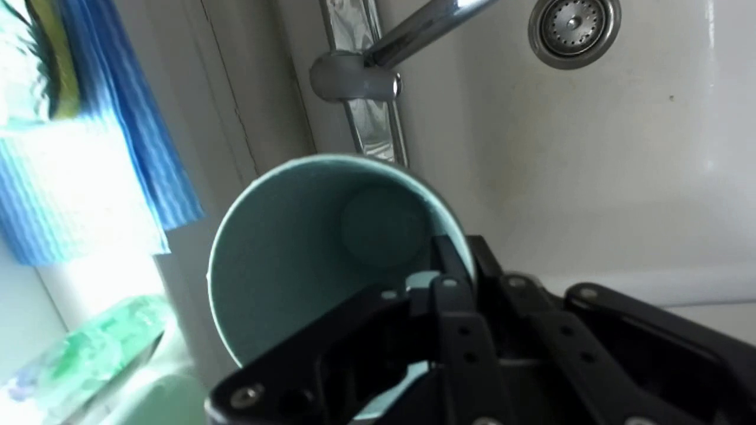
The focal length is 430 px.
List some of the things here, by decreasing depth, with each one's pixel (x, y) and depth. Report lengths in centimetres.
1. white sink: [632, 170], 61.9 cm
2. metal sink drain: [564, 34], 59.9 cm
3. chrome faucet: [335, 75], 41.9 cm
4. blue cloth: [111, 177], 28.0 cm

